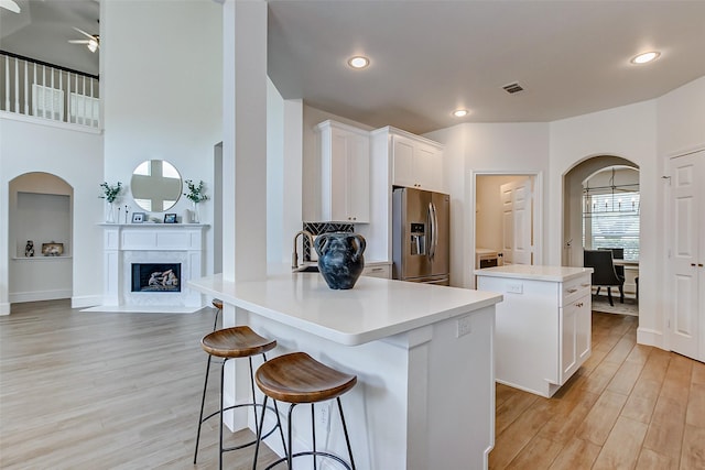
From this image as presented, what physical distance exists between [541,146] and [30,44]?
9.27 meters

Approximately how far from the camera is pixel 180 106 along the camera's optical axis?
19.1ft

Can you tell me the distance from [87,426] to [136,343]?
5.62 feet

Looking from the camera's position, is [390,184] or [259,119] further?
[390,184]

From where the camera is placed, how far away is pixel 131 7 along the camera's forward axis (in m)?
5.65

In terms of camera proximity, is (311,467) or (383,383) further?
(311,467)

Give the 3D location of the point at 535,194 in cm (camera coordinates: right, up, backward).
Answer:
(247, 55, -452)

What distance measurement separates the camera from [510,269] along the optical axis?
2867mm

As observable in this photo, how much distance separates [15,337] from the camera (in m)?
3.85

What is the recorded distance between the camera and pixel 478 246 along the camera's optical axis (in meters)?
5.87

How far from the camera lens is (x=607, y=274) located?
5.52 m

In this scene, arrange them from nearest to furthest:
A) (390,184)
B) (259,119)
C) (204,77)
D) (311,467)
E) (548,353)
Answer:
(311,467) < (259,119) < (548,353) < (390,184) < (204,77)

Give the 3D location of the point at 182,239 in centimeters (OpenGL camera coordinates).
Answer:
(-284, -7, -559)

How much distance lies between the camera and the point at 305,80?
3.25 m

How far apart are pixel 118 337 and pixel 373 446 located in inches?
150

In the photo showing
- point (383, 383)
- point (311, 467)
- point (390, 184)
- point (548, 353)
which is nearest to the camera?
point (383, 383)

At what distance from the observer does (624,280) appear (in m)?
5.79

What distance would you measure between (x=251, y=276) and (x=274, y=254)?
1.94 m

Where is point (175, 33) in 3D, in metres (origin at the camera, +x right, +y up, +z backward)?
(-3.09, 3.53, -5.86)

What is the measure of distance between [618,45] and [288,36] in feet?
8.39

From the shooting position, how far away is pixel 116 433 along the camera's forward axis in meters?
2.04

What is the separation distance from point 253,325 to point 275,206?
2.02 metres
